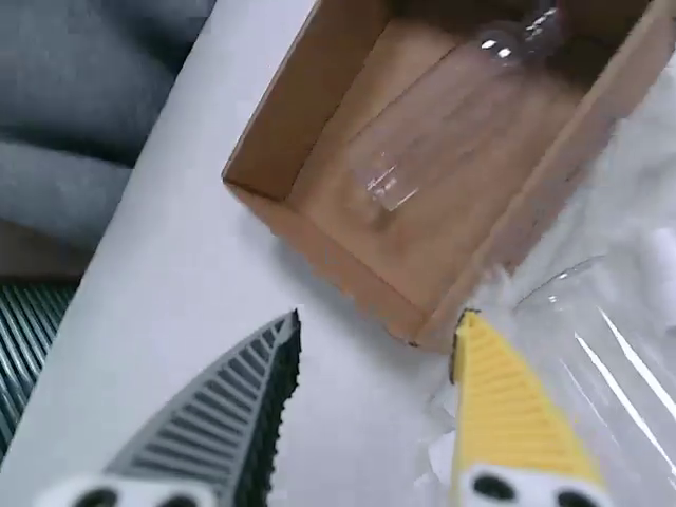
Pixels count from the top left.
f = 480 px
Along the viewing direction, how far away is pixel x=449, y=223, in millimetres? Pixel x=449, y=223 has a depth from the camera of 262 mm.
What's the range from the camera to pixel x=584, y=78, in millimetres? The z-distance from the camera to pixel x=584, y=78 is 237 mm.
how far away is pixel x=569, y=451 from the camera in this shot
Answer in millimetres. Pixel x=569, y=451 sits 83 mm from the camera.
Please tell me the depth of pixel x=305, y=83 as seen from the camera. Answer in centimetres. Relative to the camera, pixel x=305, y=83 sits at a depth of 29.1 cm.
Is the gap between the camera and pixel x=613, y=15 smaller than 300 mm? yes
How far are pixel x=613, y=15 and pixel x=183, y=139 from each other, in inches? A straight line from pixel x=613, y=15 to pixel x=183, y=139 would be 12.9 in long.
